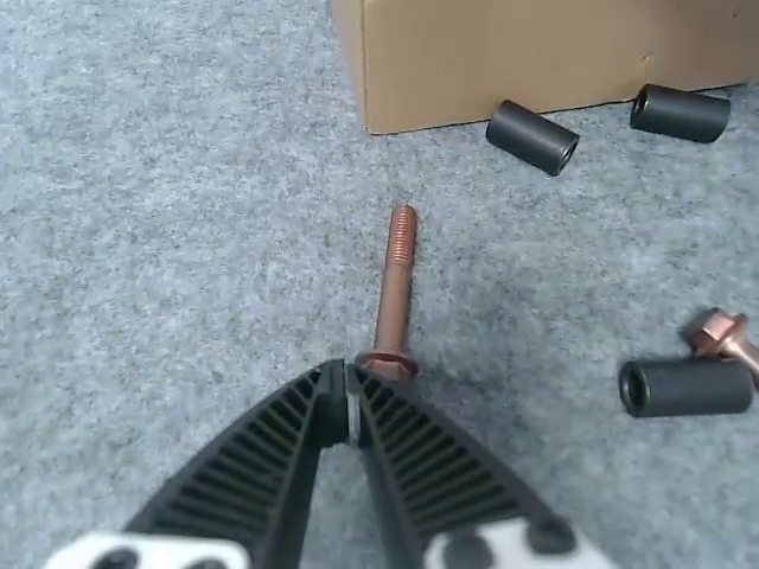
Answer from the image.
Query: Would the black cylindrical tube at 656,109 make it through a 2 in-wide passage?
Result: Yes
